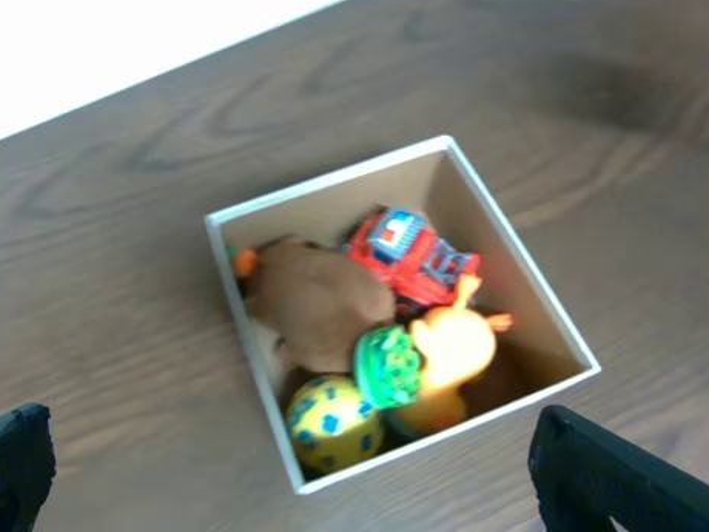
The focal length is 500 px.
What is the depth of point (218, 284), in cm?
43.5
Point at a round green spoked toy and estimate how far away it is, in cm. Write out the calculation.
Pixel: (389, 360)
Edge pixels: (381, 329), (394, 407)
Span in the image = √((394 − 381)² + (407 − 329)²) = 79 px
Physical span ≈ 4.8 cm
Depth = focal length × physical span ÷ span in the image = 500 × 4.8 ÷ 79 = 30.4 cm
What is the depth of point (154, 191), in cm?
48.1
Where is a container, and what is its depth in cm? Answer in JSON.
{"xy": [423, 178], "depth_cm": 39.6}
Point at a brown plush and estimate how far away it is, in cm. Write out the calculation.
Pixel: (319, 299)
Edge pixels: (257, 256), (355, 341)
Span in the image = √((355 − 257)² + (341 − 256)²) = 130 px
Physical span ≈ 9.4 cm
Depth = focal length × physical span ÷ span in the image = 500 × 9.4 ÷ 130 = 36.2 cm
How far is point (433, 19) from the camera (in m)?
0.564
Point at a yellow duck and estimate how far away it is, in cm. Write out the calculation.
Pixel: (453, 336)
Edge pixels: (412, 338), (480, 371)
Span in the image = √((480 − 412)² + (371 − 338)²) = 76 px
Physical span ≈ 5.0 cm
Depth = focal length × physical span ÷ span in the image = 500 × 5.0 ÷ 76 = 32.9 cm
